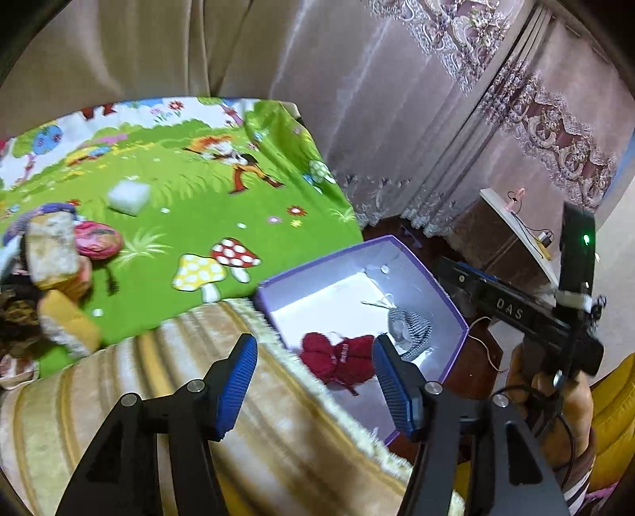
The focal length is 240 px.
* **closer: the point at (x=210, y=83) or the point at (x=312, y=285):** The point at (x=312, y=285).
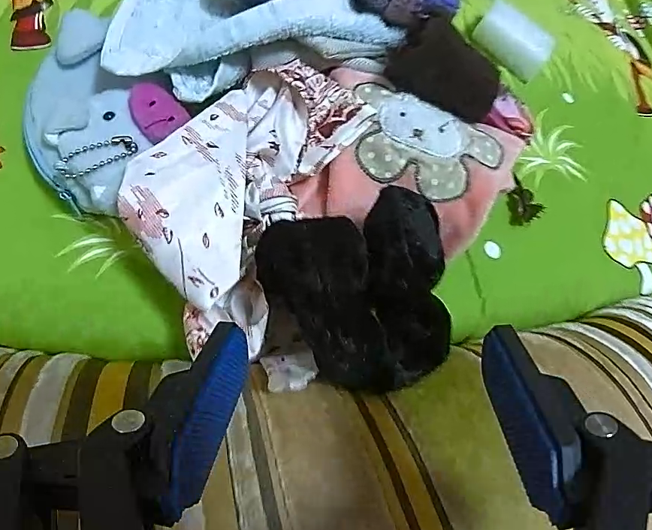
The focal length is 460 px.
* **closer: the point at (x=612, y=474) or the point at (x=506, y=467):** The point at (x=612, y=474).
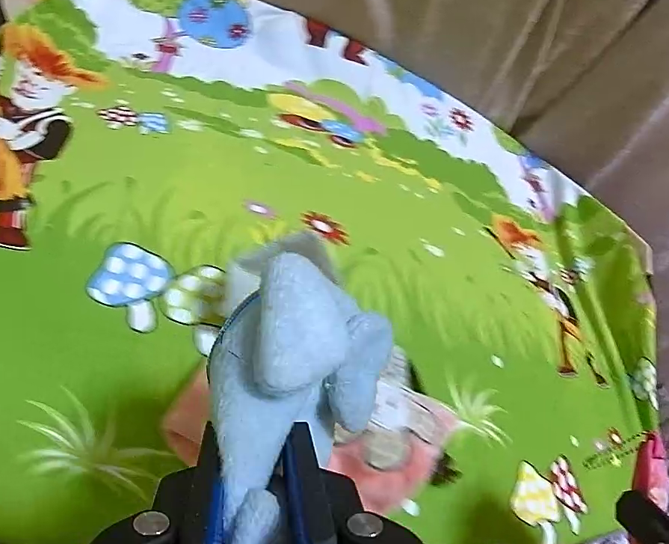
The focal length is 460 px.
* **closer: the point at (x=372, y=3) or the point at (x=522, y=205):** The point at (x=372, y=3).
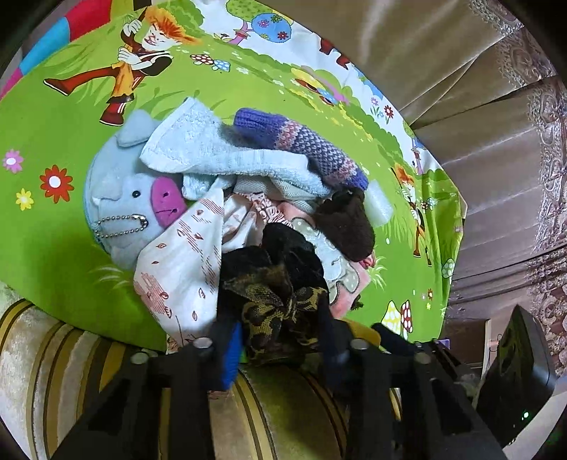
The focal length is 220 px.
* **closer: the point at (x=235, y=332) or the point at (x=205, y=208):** The point at (x=235, y=332).
